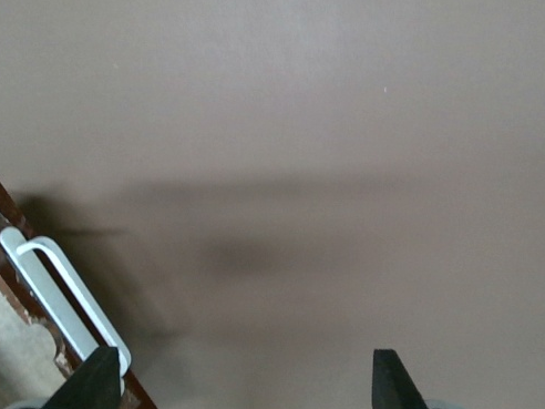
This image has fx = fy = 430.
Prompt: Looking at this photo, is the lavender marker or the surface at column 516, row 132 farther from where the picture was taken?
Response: can't see any lavender marker

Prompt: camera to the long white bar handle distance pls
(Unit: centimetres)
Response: approximately 44.5 cm

